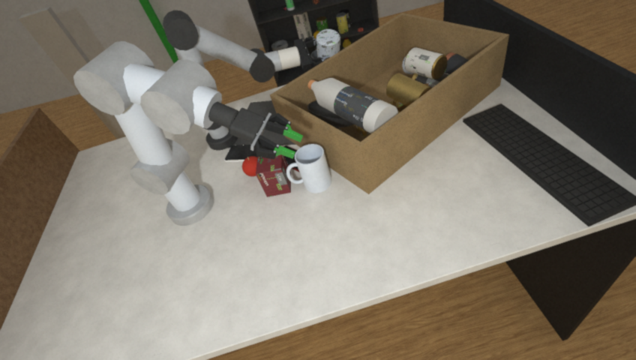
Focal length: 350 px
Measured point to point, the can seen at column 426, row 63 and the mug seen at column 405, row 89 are 0.122 m apart.
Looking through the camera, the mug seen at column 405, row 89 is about 0.995 m away.
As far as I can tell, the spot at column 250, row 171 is 1.047 m from the camera.
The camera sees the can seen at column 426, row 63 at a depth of 1.036 m.
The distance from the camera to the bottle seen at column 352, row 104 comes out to 0.912 m.
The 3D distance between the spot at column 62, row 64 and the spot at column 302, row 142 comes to 2.100 m.
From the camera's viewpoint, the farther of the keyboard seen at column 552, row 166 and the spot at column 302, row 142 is the spot at column 302, row 142.
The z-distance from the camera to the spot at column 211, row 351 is 0.735 m.
